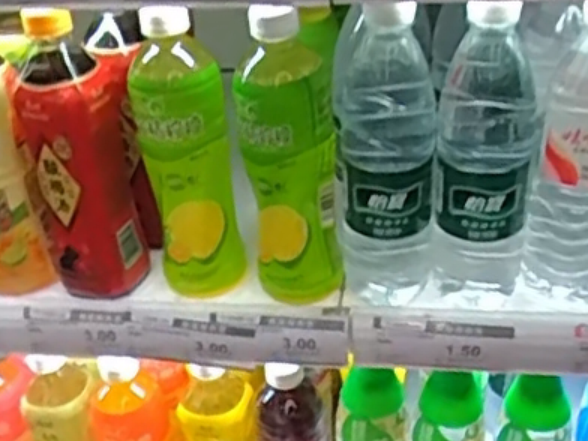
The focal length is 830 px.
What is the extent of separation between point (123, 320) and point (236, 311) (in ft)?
0.29

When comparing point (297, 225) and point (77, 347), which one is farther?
point (77, 347)

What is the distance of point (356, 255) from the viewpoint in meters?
0.63

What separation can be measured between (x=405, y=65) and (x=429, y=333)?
0.19 m

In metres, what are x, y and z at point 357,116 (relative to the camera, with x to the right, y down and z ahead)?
(0.045, -0.073, 0.583)

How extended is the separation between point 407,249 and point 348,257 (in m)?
0.04

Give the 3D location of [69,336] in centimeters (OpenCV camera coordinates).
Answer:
(-17.2, 8.9, 64.7)

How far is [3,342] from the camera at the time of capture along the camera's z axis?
0.66 meters

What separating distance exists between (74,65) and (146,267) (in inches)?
6.96

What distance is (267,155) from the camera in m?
0.56

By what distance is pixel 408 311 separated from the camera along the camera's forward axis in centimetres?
60.0

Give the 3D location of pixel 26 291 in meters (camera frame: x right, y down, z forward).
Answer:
(-0.209, 0.056, 0.662)

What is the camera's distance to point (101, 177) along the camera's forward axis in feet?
1.98

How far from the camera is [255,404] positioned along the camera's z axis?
29.13 inches

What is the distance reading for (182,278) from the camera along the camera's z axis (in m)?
0.64

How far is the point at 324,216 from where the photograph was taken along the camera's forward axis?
60.3cm

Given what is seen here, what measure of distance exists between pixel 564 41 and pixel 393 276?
0.21m

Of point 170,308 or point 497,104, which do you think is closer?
point 497,104

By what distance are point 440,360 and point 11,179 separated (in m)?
0.34

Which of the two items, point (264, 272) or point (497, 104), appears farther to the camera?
point (264, 272)

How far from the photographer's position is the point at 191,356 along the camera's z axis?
0.64 metres
